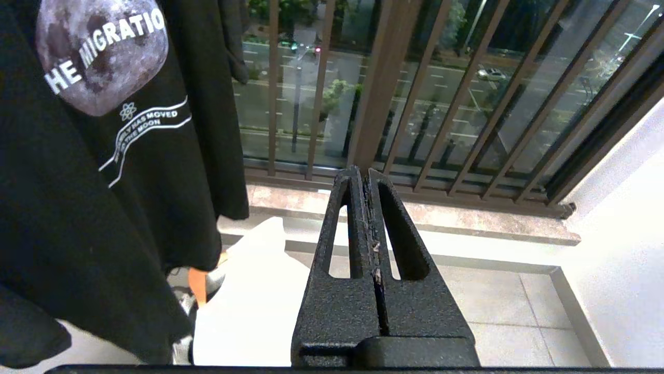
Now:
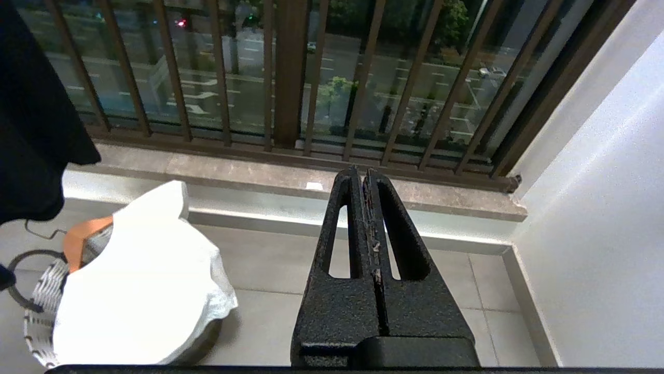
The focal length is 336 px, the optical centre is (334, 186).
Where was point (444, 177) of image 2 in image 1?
[505, 206]
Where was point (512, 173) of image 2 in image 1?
[565, 201]
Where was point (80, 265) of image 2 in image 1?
[206, 299]
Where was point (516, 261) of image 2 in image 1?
[566, 280]
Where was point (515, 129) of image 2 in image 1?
[573, 162]
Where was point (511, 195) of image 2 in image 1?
[565, 221]
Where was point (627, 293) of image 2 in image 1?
out of view
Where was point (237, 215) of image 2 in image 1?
[308, 240]
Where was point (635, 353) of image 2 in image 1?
out of view
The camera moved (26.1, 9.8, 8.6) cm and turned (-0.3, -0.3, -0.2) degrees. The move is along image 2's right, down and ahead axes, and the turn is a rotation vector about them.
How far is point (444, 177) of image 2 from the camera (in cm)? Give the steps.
Match in image 1: (505, 206)
Lens distortion: small
Corrected for the turn = (505, 206) rotated by (0.3, 0.3, 0.2) degrees = (507, 205)
Shift in x = 507 − 444 = 63 px
Pixels from centre = 507 − 334 = 173 px
Depth = (focal length × move right − pixels from centre × move ahead) ÷ shift = (336 × 26.1 − 173 × 8.6) ÷ 63 = (8769.6 − 1487.8) ÷ 63 = 7281.8 ÷ 63 = 115.6 cm
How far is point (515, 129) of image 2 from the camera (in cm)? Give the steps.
Match in image 1: (573, 162)
Lens distortion: small
Corrected for the turn = (573, 162) rotated by (0.3, 0.3, 0.2) degrees = (576, 161)
Shift in x = 576 − 515 = 61 px
Pixels from centre = 576 − 334 = 242 px
Depth = (focal length × move right − pixels from centre × move ahead) ÷ shift = (336 × 26.1 − 242 × 8.6) ÷ 61 = (8769.6 − 2081.2) ÷ 61 = 6688.4 ÷ 61 = 109.6 cm
